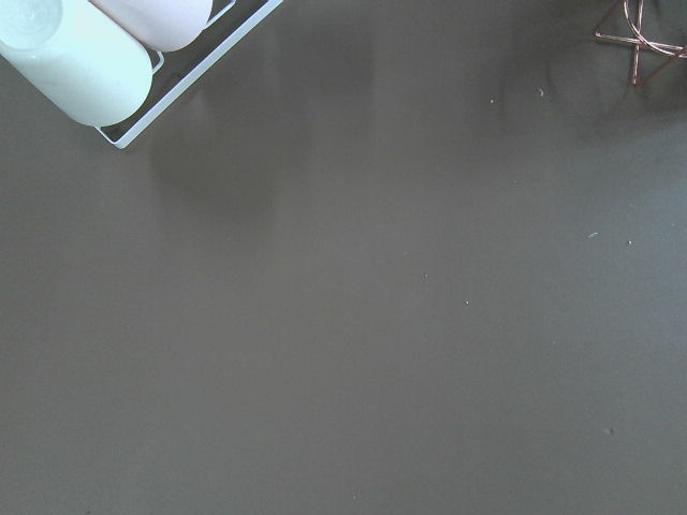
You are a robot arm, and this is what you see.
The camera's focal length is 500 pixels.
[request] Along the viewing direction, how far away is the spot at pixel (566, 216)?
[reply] 43.9 centimeters
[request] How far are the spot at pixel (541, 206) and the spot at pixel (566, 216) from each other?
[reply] 2.3 centimeters
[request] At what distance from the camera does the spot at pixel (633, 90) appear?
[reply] 45.1 centimeters
